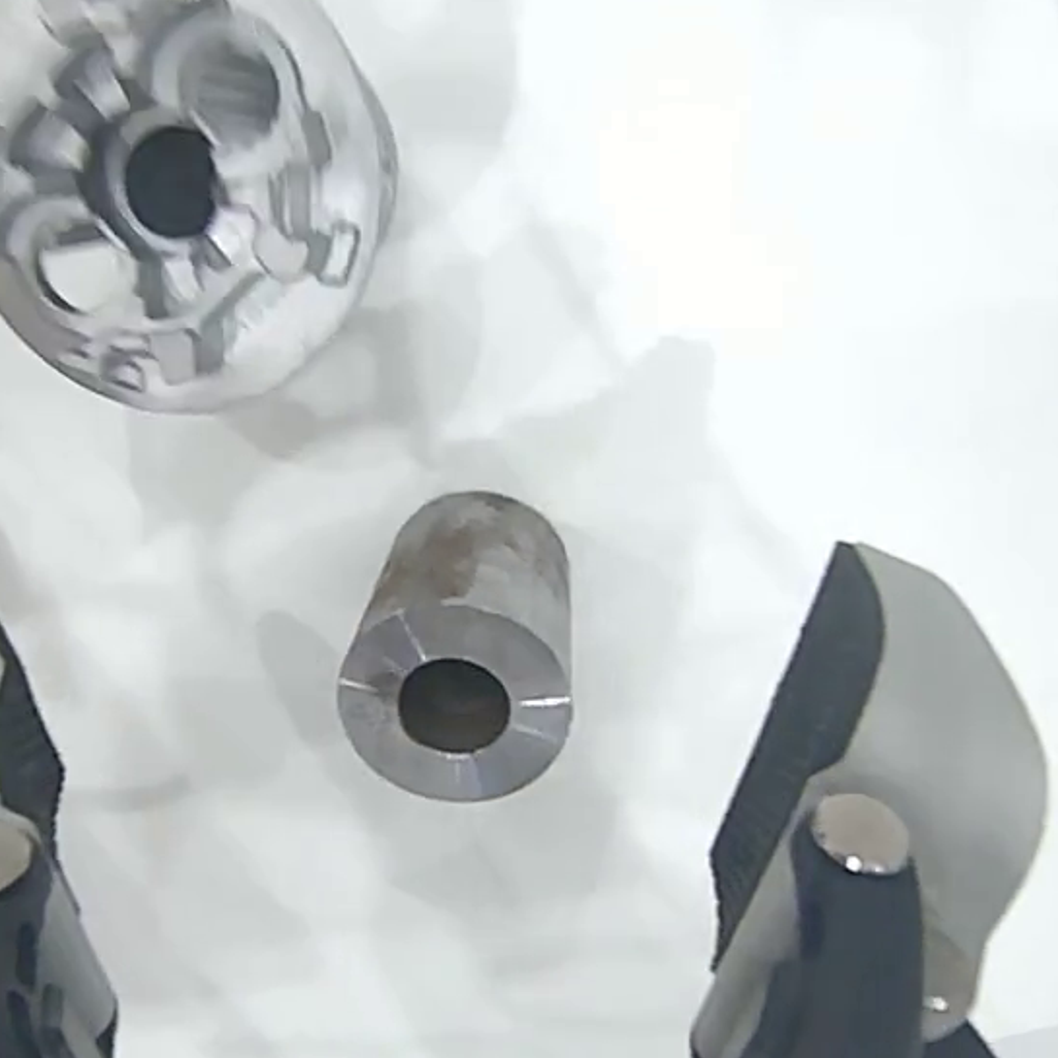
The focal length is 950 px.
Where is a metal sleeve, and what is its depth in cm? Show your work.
Location: (476, 612)
Edges: (350, 647), (571, 647)
Size in the image = 571 - 350 = 221 px
True size ≈ 3.5 cm
Depth = focal length × true size / size in the image = 950 × 3.5 / 221 = 15.0 cm
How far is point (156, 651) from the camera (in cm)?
21.2
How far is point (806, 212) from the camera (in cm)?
16.0
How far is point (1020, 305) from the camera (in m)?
0.162
